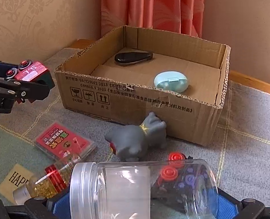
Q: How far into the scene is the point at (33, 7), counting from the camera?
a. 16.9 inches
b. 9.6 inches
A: a
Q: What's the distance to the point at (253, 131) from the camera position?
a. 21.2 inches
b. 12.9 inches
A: b
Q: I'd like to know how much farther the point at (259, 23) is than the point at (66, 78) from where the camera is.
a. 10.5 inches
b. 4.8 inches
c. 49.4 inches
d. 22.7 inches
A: d
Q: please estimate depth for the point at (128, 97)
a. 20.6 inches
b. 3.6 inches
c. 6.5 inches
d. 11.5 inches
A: d
